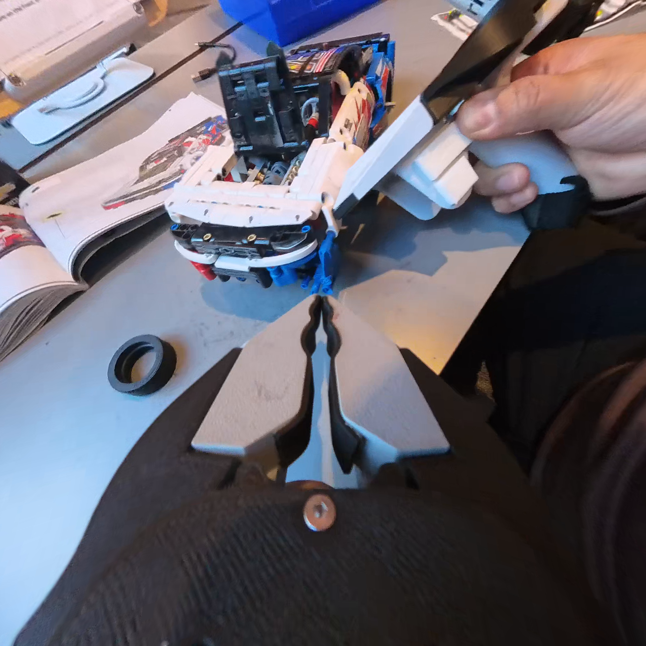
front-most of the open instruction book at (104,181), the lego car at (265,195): the lego car
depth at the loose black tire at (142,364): 20 cm
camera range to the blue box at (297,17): 39 cm
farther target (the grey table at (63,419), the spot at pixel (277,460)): the grey table at (63,419)
